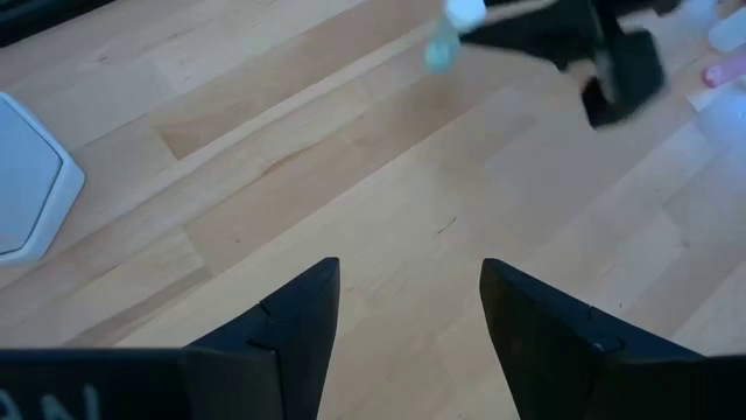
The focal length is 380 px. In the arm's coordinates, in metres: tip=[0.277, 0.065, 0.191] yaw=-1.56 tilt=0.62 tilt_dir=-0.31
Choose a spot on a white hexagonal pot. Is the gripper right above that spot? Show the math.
White hexagonal pot: at (28, 175)
Spot straight below the gripper: (334, 296)
Gap right in the picture ≈ -0.208 m
Gap up in the picture ≈ 0.076 m
Picture right, in the arm's axes = (cos(yaw), sin(yaw)) = (cos(-1.56), sin(-1.56)) = (0.011, -1.000)
Picture up, in the arm's axes = (-sin(yaw), cos(yaw)) = (1.000, 0.011)
Move = gap right × picture right + gap up × picture up = -0.208 × (0.011, -1.000) + 0.076 × (1.000, 0.011) = (0.074, 0.209) m
Target = tip + move = (0.277, 0.065) + (0.074, 0.209) = (0.351, 0.274) m
Distance to move = √(0.074² + 0.209²) = 0.222 m
Lined up (within 0.02 m)? 0.222 ≥ 0.02, so no
